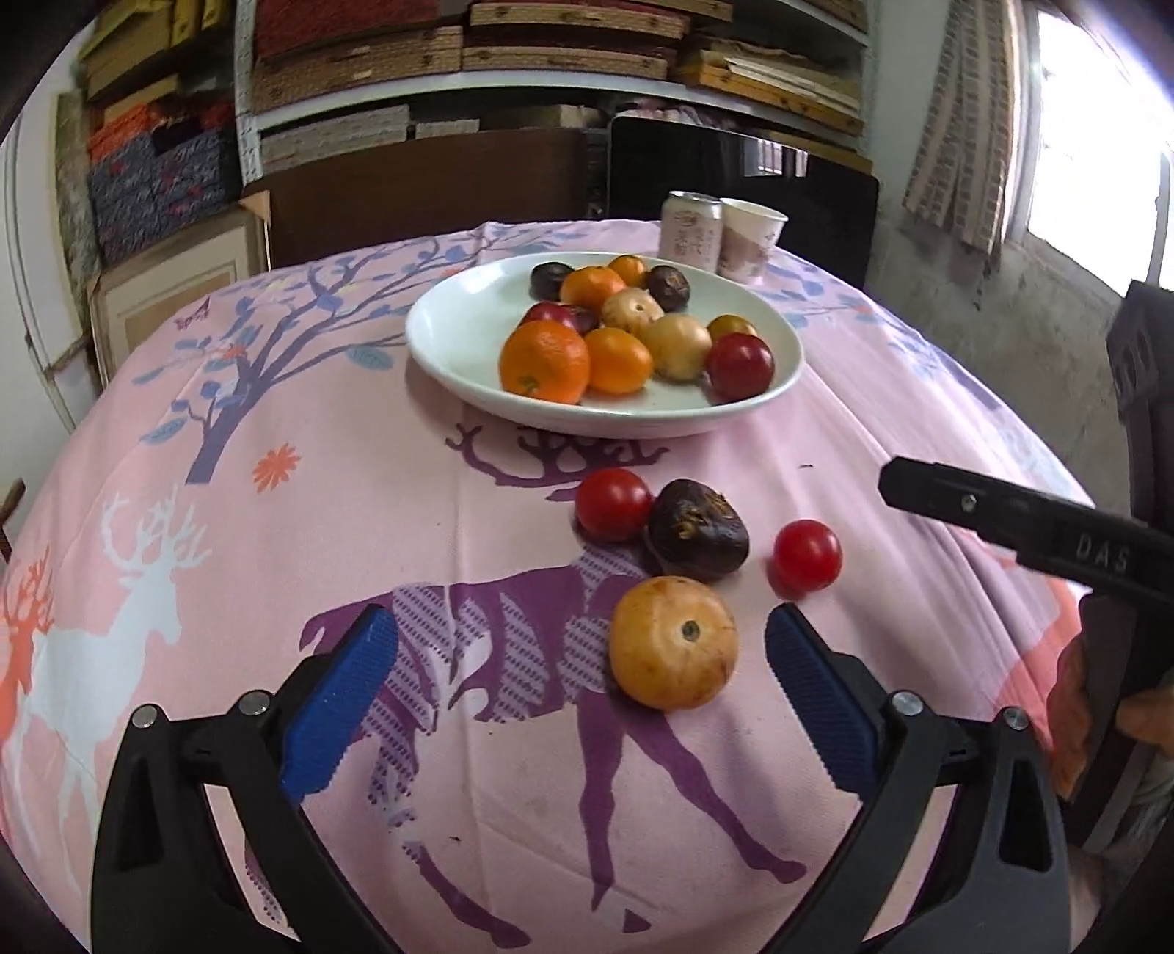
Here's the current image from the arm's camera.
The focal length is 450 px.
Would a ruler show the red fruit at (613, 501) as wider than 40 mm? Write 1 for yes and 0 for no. 0
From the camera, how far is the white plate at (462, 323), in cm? That's 29.8 cm.
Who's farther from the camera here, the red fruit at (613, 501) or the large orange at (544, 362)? I'd go with the large orange.
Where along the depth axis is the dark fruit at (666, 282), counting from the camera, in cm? The camera is 32.4 cm from the dark fruit at (666, 282).
